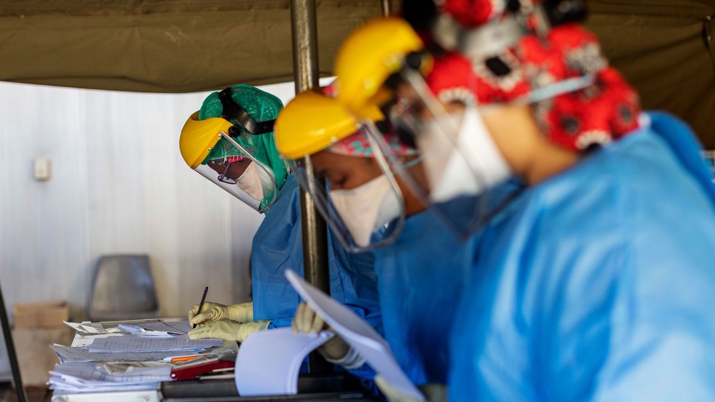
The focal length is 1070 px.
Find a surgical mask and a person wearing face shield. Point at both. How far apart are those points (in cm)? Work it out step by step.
Surgical mask: pixel (461, 157), depth ≈ 141.5 cm
Person wearing face shield: pixel (273, 196), depth ≈ 230.8 cm
Gap in the image plane ≈ 32.0 cm
Depth gap = 230.8 - 141.5 = 89.3 cm
Straight-line distance = sqrt(gap in the image plane^2 + depth gap^2) = sqrt(32.0^2 + 89.3^2) = 94.9 cm
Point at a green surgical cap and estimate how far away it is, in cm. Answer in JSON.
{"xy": [249, 141], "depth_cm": 225.5}
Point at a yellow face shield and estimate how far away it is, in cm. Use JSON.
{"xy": [225, 167], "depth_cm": 229.4}
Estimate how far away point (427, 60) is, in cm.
139.2
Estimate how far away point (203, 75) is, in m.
2.85
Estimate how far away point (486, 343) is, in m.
1.37
